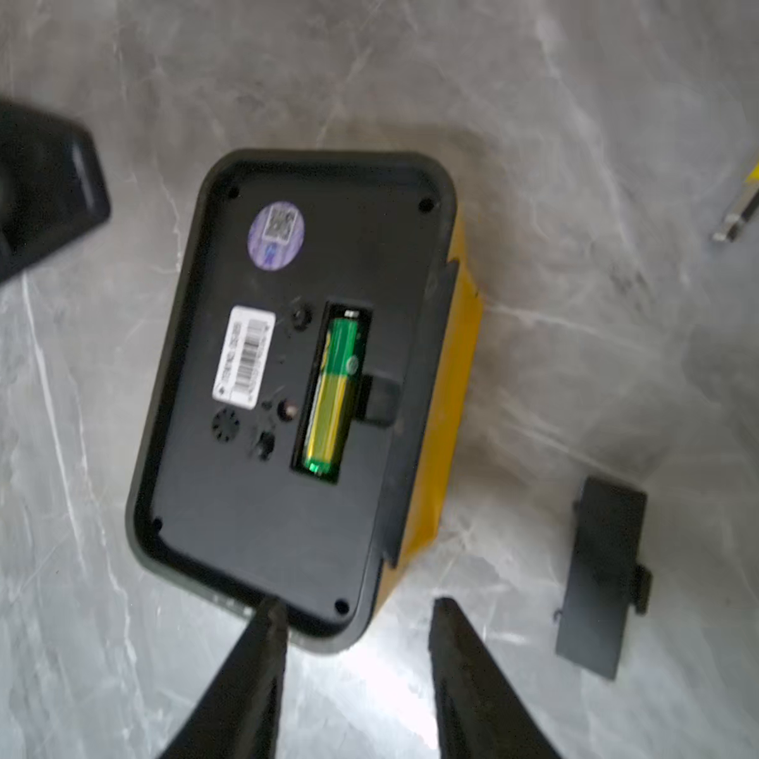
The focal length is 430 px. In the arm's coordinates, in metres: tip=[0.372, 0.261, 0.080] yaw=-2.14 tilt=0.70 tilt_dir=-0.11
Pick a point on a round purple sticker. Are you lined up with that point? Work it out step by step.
Round purple sticker: at (278, 228)
Spot straight below the gripper: (394, 581)
Error right in the picture ≈ -0.043 m
Error up in the picture ≈ 0.109 m
Picture right, in the arm's axes = (cos(yaw), sin(yaw)) = (cos(-2.14), sin(-2.14)) = (-0.539, -0.842)
Picture up, in the arm's axes = (-sin(yaw), cos(yaw)) = (0.842, -0.539)
Move = error right × picture right + error up × picture up = -0.043 × (-0.539, -0.842) + 0.109 × (0.842, -0.539) = (0.115, -0.023) m
New position = tip + move = (0.372, 0.261) + (0.115, -0.023) = (0.487, 0.238) m
Distance to move = √(0.115² + (-0.023)²) = 0.117 m
Lined up (within 0.02 m)? 0.117 ≥ 0.02, so no
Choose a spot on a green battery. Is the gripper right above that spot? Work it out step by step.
Green battery: at (329, 420)
Spot straight below the gripper: (394, 581)
Error right in the picture ≈ -0.022 m
Error up in the picture ≈ 0.045 m
Picture right, in the arm's axes = (cos(yaw), sin(yaw)) = (cos(-2.14), sin(-2.14)) = (-0.539, -0.842)
Picture up, in the arm's axes = (-sin(yaw), cos(yaw)) = (0.842, -0.539)
Move = error right × picture right + error up × picture up = -0.022 × (-0.539, -0.842) + 0.045 × (0.842, -0.539) = (0.050, -0.006) m
New position = tip + move = (0.372, 0.261) + (0.050, -0.006) = (0.422, 0.255) m
Distance to move = √(0.050² + (-0.006)²) = 0.050 m
Lined up (within 0.02 m)? 0.050 ≥ 0.02, so no
